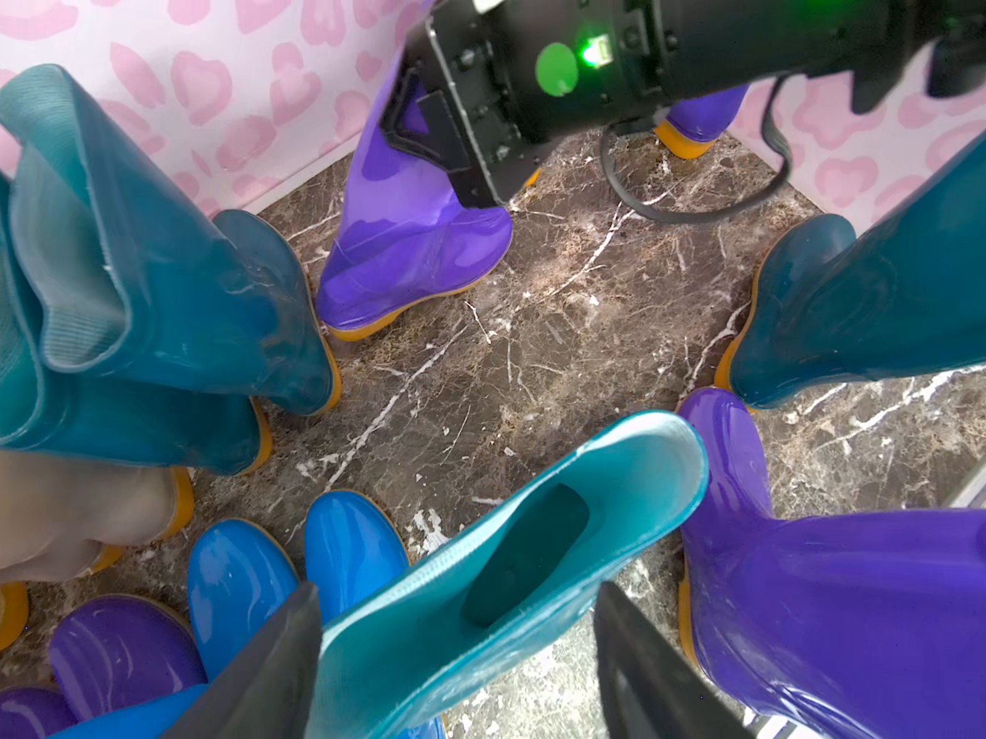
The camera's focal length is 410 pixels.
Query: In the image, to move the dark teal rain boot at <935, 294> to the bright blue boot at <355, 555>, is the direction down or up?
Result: down
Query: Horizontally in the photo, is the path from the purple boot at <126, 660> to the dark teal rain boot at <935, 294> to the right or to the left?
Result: right
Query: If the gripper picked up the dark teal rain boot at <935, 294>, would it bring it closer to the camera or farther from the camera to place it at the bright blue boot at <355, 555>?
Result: farther
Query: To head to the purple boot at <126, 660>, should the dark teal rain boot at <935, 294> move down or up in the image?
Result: down
